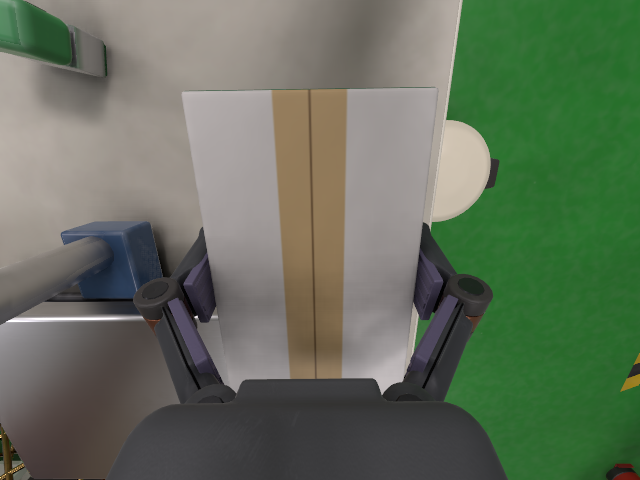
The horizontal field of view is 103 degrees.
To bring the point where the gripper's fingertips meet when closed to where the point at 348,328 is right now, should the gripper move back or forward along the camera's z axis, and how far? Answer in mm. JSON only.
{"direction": "back", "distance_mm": 19}

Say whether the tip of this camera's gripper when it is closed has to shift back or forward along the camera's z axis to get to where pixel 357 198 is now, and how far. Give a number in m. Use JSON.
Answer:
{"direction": "back", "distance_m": 0.038}

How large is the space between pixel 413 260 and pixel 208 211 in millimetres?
85

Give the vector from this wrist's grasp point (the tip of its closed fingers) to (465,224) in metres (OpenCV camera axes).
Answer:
(0.604, -0.066, 0.922)

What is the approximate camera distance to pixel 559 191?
1011mm

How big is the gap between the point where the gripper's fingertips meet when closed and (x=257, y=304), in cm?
4.3

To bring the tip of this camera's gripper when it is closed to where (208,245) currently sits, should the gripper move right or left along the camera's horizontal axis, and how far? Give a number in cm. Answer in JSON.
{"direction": "left", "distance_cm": 4.3}

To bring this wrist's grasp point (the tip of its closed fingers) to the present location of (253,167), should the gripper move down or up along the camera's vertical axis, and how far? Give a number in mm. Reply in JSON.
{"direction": "up", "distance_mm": 29}

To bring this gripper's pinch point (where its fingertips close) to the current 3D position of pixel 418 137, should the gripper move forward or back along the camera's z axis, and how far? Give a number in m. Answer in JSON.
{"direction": "back", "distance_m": 0.045}

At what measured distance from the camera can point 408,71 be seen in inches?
9.34

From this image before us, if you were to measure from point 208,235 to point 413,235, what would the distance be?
82 mm

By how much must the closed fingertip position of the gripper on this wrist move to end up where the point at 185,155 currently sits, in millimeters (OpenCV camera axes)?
(-136, -89, 127)

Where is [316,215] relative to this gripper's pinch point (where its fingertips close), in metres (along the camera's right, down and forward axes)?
(0.001, -0.012, -0.036)

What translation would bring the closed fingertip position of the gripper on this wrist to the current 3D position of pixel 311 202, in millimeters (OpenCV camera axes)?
(-1, -16, -38)

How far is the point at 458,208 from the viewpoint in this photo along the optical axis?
657 millimetres

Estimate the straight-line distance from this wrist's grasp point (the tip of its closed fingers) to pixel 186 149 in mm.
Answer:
206

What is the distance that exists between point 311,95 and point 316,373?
0.397 feet

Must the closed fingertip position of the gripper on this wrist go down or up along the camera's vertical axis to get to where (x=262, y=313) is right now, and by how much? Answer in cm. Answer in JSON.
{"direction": "down", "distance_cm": 3.1}

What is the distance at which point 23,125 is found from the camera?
0.836 feet

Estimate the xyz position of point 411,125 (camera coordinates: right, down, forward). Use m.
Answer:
(0.032, -0.040, 0.090)
